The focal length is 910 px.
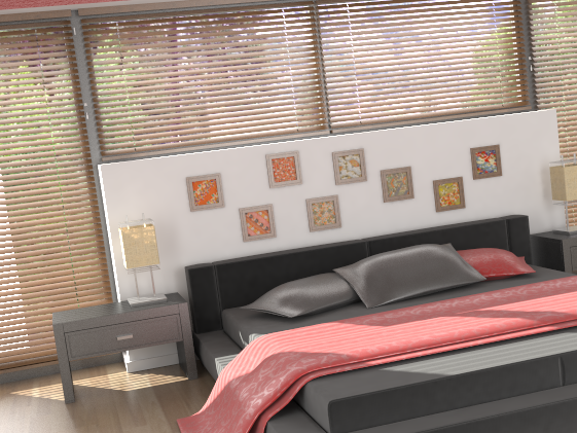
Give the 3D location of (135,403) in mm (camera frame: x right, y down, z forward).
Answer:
(-771, 944, 4599)

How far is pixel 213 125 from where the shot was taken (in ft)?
18.6

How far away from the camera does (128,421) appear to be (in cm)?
431

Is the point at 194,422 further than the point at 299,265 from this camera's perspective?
No

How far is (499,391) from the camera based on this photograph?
131 inches

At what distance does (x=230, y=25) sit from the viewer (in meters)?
5.61

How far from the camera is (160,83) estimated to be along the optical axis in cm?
557

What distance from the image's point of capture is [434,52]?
5940 millimetres

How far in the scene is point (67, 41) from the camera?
5361 mm

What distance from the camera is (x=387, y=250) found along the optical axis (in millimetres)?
5429

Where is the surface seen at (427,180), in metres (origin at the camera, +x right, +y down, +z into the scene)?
(0.87, -0.22, 5.67)

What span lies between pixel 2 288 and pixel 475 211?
9.56 ft

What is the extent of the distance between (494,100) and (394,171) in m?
0.99

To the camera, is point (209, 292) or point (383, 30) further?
point (383, 30)

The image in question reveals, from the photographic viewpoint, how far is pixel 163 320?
4872 millimetres

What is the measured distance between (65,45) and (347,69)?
171cm

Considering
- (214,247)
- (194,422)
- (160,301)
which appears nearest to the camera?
(194,422)

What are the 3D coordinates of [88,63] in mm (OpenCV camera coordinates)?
(-1162, -892, 5407)

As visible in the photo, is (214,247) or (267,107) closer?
(214,247)

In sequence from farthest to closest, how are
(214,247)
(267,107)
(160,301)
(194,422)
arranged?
(267,107)
(214,247)
(160,301)
(194,422)

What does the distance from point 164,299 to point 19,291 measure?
0.97 meters

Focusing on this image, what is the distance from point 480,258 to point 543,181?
1.09 m

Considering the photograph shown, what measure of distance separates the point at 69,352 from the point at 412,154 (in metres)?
2.36
